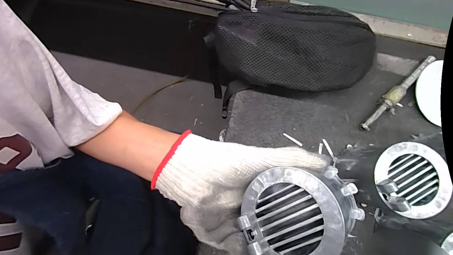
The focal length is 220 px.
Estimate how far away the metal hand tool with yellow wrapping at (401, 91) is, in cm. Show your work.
Endpoints: (360, 128), (436, 58)
True size ≈ 18.1 cm
Size in pixels = √((436 − 360)² + (128 − 58)²) = 103 px
Distance = focal length × true size ÷ size in pixels = 220 × 18.1 ÷ 103 = 38.7 cm
